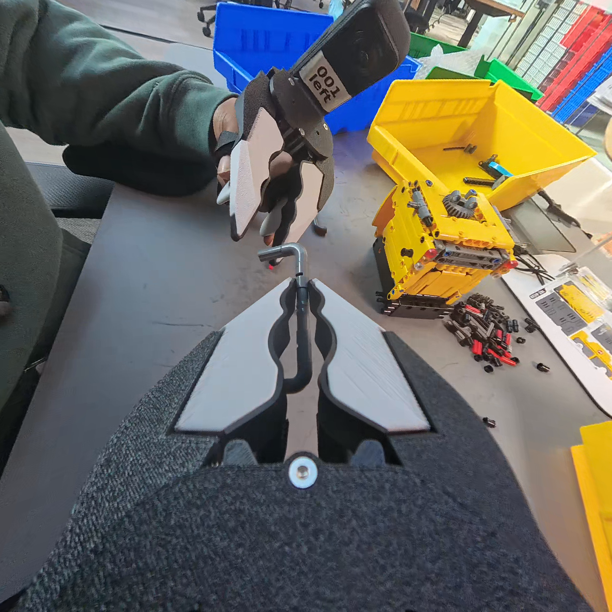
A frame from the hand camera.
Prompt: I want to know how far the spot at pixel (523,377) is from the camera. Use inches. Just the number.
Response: 10.8

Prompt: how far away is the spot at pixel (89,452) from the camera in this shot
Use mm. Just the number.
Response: 166

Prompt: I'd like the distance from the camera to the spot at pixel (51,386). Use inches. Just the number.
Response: 7.1

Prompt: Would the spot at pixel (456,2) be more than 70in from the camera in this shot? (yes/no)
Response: Yes

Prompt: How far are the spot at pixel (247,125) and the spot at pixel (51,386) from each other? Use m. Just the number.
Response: 0.225

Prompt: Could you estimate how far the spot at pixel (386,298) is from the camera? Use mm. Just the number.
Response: 271

